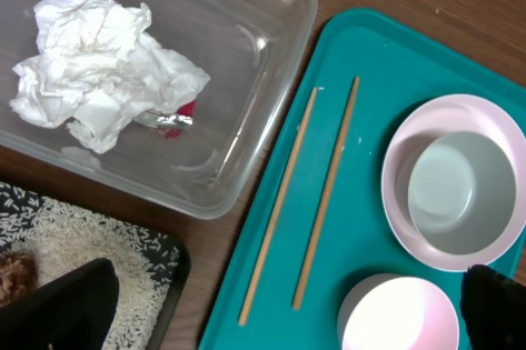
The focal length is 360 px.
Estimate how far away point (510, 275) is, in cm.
40.1
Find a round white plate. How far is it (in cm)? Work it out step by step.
Location: (454, 112)
Edge pixels: (458, 95), (458, 270)
Apparent size = 270 - 95 = 175 px
Physical size ≈ 18.6 cm
Distance from the camera = focal length × physical size / apparent size = 360 × 18.6 / 175 = 38.3 cm
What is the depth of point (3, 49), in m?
0.303
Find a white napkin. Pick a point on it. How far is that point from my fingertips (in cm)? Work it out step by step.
Where the fingertips would meet: at (288, 278), depth ≈ 9.5 cm
White napkin: at (103, 76), depth ≈ 26.8 cm
Forward = object depth - fingertip depth = 26.8 - 9.5 = 17.3 cm
Right of the fingertips ≈ -13.9 cm
Down from the fingertips ≈ -9.0 cm
Total distance = √(forward² + right² + down²) = √(17.3² + (-13.9)² + (-9.0)²) = 23.9 cm
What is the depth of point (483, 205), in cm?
38.3
